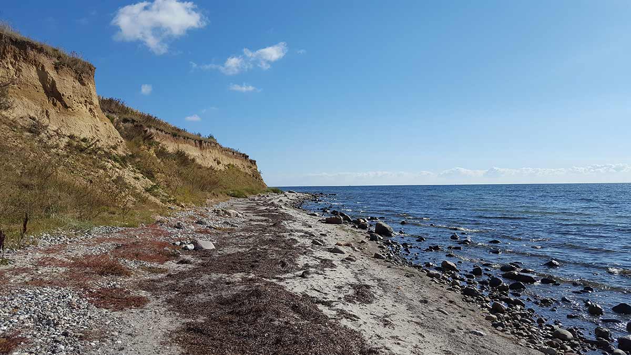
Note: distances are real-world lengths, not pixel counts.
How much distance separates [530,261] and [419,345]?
12868 millimetres

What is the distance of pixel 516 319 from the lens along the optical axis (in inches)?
395

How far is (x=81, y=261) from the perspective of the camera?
353 inches

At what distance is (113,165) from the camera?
64.4 ft

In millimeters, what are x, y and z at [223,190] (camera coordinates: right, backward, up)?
(-10944, -40438, -1559)

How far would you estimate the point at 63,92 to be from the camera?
19.7 metres

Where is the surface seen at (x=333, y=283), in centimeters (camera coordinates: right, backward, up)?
(55, -1039, -324)

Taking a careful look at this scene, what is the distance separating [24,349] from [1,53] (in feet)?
63.2

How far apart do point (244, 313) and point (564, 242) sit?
21.7 meters

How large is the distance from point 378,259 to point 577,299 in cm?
737

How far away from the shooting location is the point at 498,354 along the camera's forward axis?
7.53 m

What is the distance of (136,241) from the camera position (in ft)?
39.9

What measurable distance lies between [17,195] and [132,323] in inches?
382

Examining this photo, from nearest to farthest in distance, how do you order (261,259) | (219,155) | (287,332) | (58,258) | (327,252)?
(287,332) → (58,258) → (261,259) → (327,252) → (219,155)

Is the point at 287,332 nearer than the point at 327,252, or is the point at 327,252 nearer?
the point at 287,332

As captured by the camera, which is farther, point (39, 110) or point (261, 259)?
point (39, 110)

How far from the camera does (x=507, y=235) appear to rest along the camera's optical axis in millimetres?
23875

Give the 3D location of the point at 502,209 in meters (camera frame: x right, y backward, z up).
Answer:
(22.85, -41.56, -3.91)

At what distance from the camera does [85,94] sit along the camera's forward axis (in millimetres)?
21344

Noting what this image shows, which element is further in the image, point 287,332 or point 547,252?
point 547,252

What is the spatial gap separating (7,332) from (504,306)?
12.1 metres

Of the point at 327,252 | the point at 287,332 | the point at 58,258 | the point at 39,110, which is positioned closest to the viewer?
the point at 287,332

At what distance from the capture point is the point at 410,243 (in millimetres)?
21297
